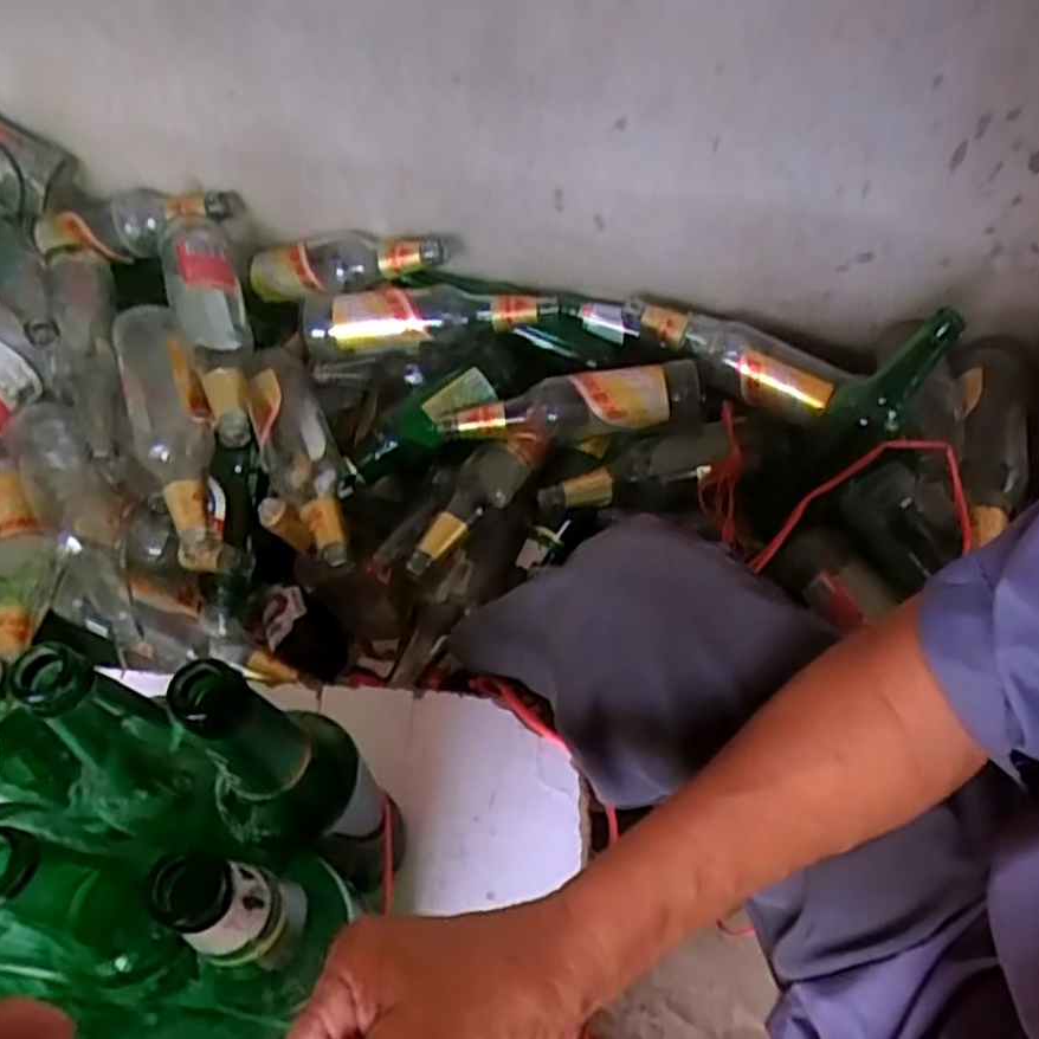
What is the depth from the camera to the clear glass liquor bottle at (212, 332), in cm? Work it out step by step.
Edges: (185, 218), (242, 446)
Real size across the view: about 22.9 cm
Size in pixels = sqrt((242 - 185)^2 + (446 - 218)^2) = 235 px
Focal length: about 830 px
Distance from the camera = focal length * real size / size in pixels = 830 * 22.9 / 235 = 80.9 cm
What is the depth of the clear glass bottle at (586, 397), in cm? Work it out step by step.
Edges: (442, 429), (699, 386)
Real size across the view: about 25.9 cm
Size in pixels = sqrt((699 - 442)^2 + (429 - 386)^2) = 261 px
Distance from the camera = focal length * real size / size in pixels = 830 * 25.9 / 261 = 82.4 cm
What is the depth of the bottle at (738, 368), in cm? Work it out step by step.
Edges: (625, 301), (828, 404)
Real size across the view: about 23.5 cm
Size in pixels = sqrt((828 - 625)^2 + (404 - 301)^2) = 228 px
Distance from the camera = focal length * real size / size in pixels = 830 * 23.5 / 228 = 85.5 cm
